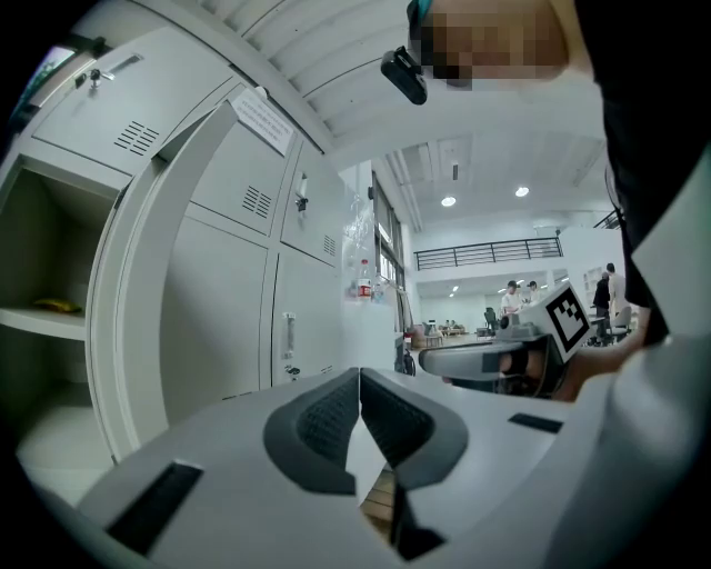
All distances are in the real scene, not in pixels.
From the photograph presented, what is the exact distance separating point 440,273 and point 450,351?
6.700 metres

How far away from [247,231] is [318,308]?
304mm

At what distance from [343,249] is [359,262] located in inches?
6.46

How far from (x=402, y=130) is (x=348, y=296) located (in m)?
1.693

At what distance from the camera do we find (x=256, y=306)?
1.098ft

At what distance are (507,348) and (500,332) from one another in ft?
0.199

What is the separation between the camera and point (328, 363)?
53.5 cm

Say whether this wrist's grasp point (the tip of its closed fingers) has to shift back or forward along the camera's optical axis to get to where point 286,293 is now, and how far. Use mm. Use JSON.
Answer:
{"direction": "forward", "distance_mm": 303}

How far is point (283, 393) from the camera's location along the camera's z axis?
0.071 meters

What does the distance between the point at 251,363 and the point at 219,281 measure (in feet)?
0.600

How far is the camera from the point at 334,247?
0.653m

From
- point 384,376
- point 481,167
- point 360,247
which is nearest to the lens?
point 384,376

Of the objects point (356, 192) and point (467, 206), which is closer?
point (356, 192)

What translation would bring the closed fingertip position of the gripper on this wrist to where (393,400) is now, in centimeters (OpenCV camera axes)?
(1.1, 0.5, -3.8)

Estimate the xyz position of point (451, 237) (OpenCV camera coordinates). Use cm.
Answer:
(394.6, -190.3, 623.5)

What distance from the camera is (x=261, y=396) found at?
0.066 metres

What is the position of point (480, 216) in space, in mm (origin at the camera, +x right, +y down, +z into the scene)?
(5319, -2875, 5902)

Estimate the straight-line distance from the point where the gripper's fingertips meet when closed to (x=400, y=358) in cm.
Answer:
196.4

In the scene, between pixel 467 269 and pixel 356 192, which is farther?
pixel 467 269

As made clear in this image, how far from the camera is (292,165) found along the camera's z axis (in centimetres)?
45.7

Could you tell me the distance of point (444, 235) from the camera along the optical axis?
6.375m

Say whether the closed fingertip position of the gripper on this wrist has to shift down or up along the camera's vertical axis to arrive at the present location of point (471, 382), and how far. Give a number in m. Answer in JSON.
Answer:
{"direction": "down", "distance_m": 0.051}

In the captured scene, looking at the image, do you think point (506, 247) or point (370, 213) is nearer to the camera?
point (370, 213)

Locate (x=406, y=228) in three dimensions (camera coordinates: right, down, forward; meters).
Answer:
(2.123, -2.337, 6.755)

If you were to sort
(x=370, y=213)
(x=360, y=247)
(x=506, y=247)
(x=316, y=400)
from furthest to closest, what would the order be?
(x=506, y=247) → (x=370, y=213) → (x=360, y=247) → (x=316, y=400)

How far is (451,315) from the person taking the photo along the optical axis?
17.884 feet

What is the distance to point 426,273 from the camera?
6.236 m
